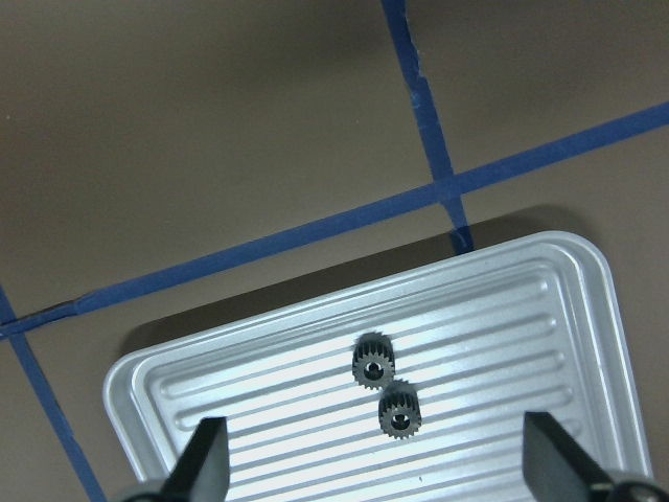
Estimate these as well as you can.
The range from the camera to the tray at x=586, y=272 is 9.1 inches.
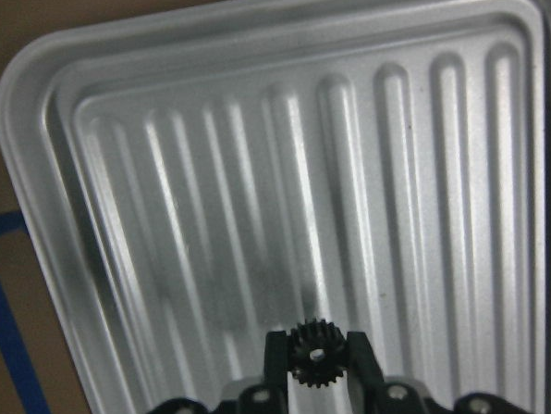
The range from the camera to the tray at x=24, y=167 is 5.6 inches.
